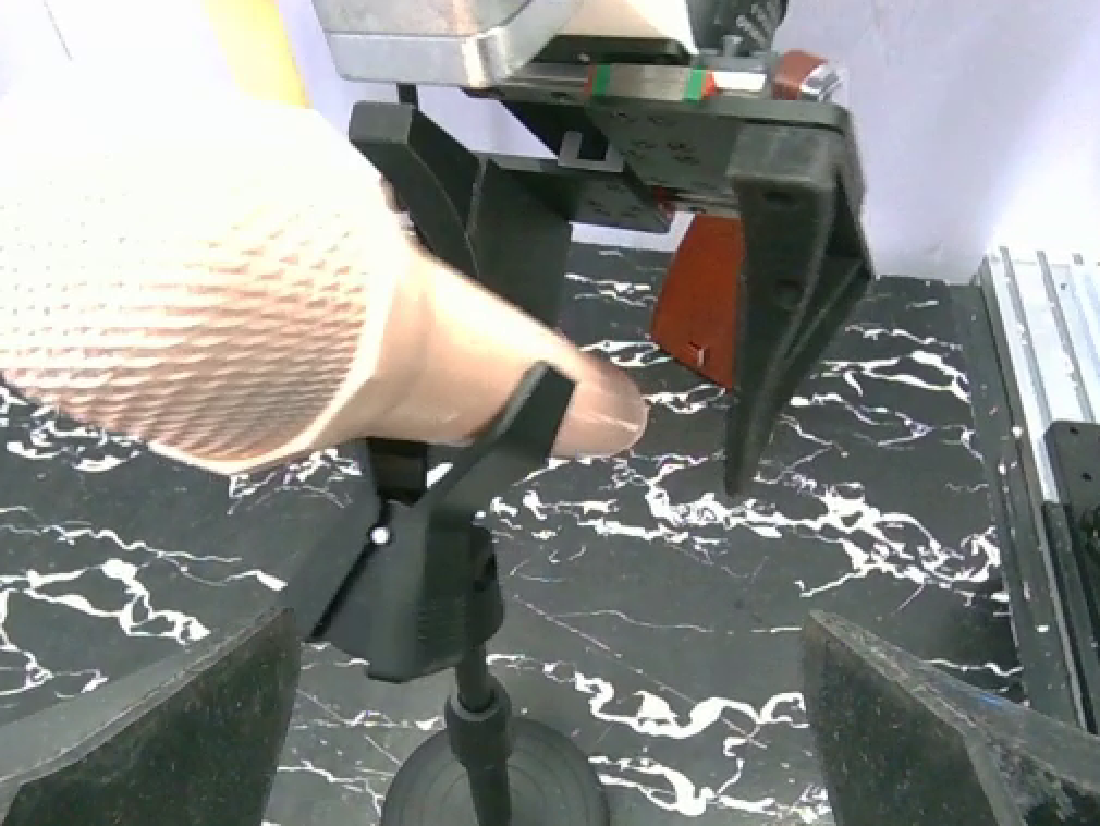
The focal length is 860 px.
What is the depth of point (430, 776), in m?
0.41
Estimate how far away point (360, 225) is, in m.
0.11
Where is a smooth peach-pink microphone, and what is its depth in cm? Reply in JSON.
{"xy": [179, 266], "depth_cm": 9.2}
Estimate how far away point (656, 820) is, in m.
0.42
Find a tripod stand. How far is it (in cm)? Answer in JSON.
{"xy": [495, 814], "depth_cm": 37.1}
